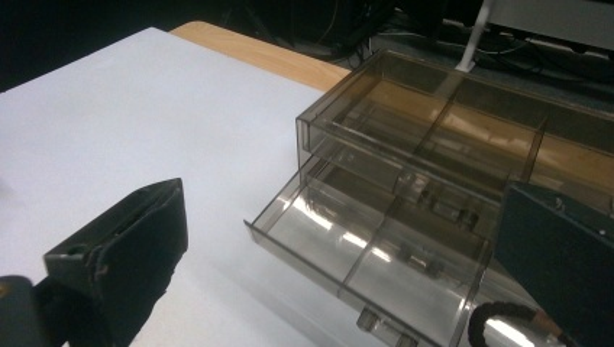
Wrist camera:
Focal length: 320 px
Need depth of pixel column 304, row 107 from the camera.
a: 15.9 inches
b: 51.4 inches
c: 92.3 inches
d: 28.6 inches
a: 15.9 inches
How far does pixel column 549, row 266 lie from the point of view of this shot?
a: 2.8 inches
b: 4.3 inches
a: 2.8 inches
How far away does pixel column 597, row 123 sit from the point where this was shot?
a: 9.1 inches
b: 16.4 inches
a: 9.1 inches
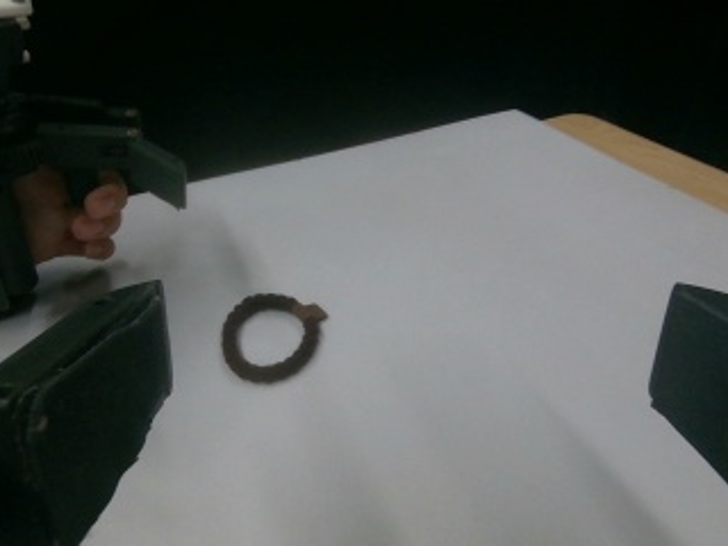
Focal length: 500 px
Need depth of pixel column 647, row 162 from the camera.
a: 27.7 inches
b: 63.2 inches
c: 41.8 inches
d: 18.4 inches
d: 18.4 inches
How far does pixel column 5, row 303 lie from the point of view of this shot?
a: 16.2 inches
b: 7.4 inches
b: 7.4 inches
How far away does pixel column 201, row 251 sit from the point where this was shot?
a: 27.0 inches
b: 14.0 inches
b: 14.0 inches
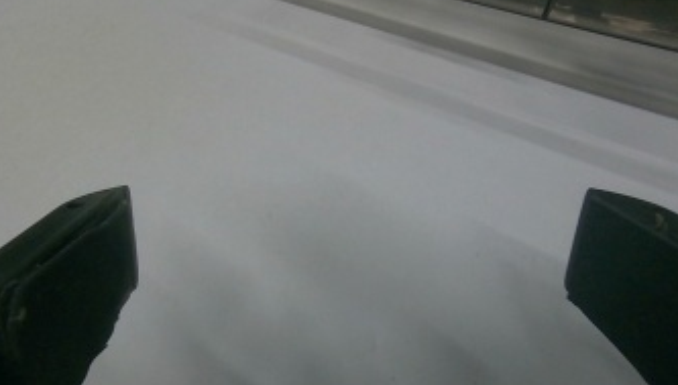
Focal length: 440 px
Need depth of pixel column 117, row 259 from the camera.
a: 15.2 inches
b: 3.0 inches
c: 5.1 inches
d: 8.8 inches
b: 3.0 inches
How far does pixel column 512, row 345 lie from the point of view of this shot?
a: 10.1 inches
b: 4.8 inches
b: 4.8 inches
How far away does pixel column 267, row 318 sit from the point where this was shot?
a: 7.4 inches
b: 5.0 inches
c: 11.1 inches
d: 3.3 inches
b: 5.0 inches
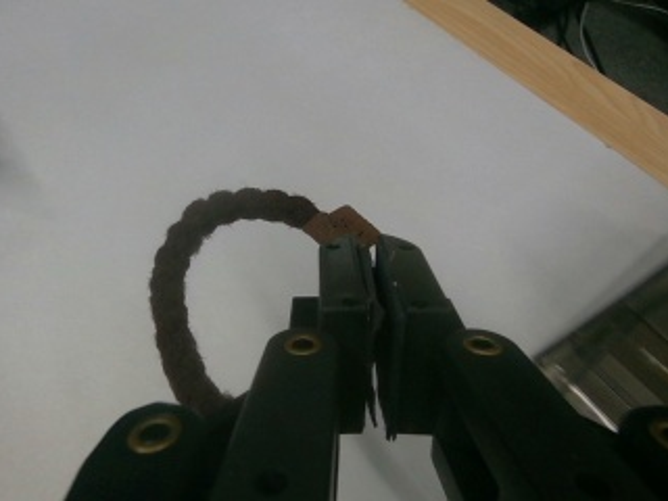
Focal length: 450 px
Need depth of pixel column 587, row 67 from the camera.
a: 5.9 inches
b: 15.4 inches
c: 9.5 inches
b: 15.4 inches
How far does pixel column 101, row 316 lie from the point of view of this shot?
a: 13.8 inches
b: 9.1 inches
b: 9.1 inches
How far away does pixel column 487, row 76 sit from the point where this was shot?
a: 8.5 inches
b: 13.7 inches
b: 13.7 inches
